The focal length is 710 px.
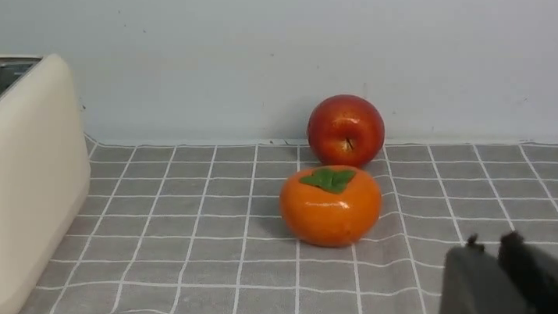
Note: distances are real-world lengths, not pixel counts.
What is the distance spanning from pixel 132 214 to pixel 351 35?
306mm

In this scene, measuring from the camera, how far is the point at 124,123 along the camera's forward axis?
84.1cm

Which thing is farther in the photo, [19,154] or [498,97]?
[498,97]

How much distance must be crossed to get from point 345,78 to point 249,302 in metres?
0.330

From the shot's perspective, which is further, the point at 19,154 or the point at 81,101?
the point at 81,101

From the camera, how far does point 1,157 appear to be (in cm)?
48.1

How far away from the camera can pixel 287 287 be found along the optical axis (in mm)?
577

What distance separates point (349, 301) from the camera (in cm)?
55.9

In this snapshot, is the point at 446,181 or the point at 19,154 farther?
the point at 446,181

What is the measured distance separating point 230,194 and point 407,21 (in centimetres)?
26.6

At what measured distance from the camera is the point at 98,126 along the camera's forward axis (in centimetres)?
84.6

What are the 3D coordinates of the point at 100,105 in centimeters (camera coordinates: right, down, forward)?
(-21.4, -6.2, 83.2)

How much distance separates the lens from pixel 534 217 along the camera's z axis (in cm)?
66.3

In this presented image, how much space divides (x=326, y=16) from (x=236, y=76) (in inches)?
4.79

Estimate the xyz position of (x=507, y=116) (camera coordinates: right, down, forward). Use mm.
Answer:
(253, -45, 815)

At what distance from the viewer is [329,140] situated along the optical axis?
73.4cm

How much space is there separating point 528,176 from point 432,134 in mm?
124

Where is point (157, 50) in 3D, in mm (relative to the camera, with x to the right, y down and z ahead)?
(-139, -122, 798)

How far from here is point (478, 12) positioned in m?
0.764

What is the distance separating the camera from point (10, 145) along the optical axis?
0.496 m

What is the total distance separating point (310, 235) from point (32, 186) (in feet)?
0.768
